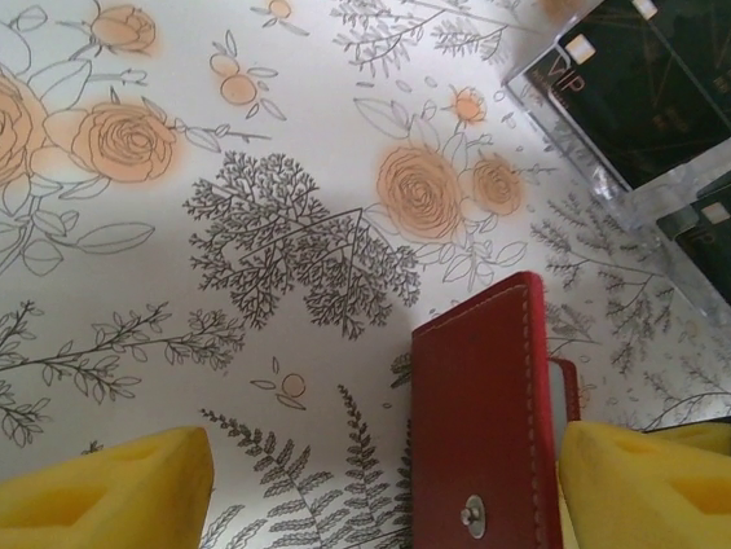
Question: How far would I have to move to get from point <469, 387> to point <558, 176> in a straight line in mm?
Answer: Taking depth into account, point <469, 387> and point <558, 176> are 148 mm apart.

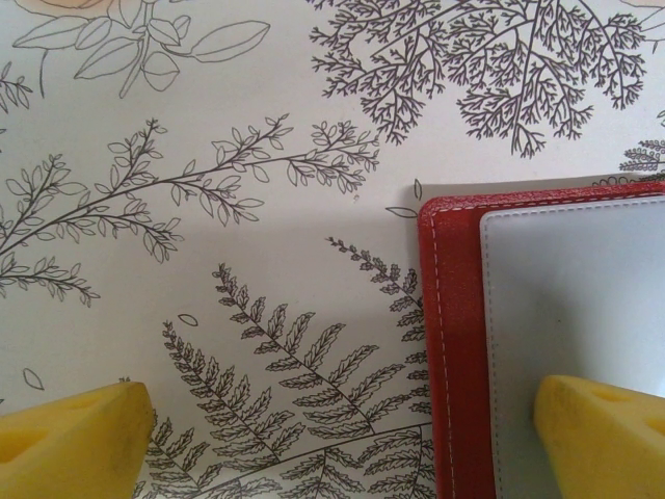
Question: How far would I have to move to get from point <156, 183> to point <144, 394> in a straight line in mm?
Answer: Taking depth into account, point <156, 183> and point <144, 394> are 52 mm apart.

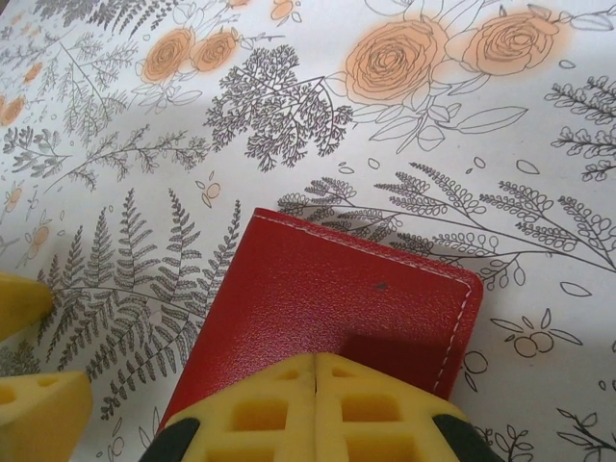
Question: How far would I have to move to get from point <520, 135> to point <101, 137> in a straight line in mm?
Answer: Taking depth into account, point <520, 135> and point <101, 137> are 222 mm apart.

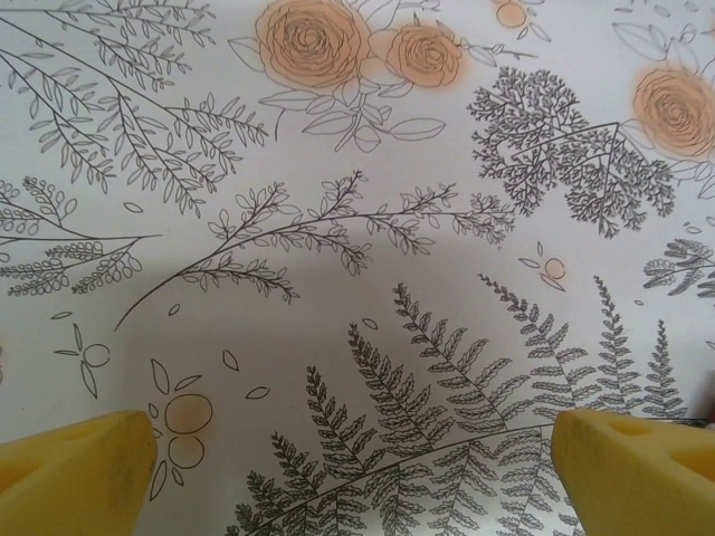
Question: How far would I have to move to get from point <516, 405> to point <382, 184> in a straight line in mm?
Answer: Taking depth into account, point <516, 405> and point <382, 184> are 84 mm apart.

